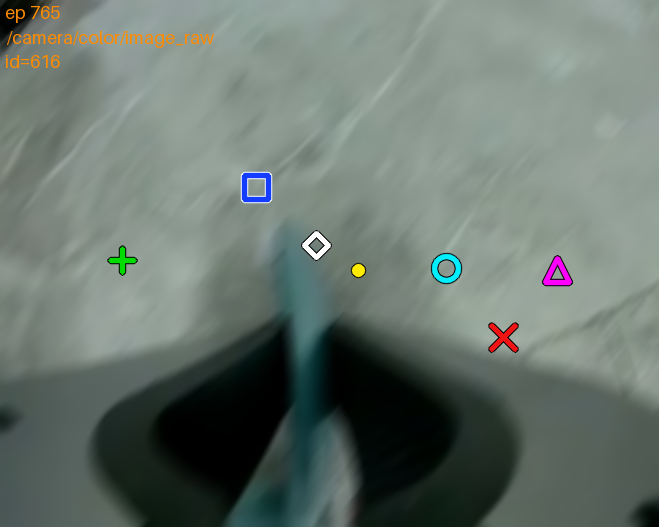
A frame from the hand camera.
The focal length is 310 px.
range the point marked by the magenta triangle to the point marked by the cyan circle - 0.046 m
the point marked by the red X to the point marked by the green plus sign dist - 0.188 m
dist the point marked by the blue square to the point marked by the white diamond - 0.047 m
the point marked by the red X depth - 0.116 m
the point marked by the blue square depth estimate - 0.156 m
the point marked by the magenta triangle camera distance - 0.116 m
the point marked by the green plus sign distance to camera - 0.161 m
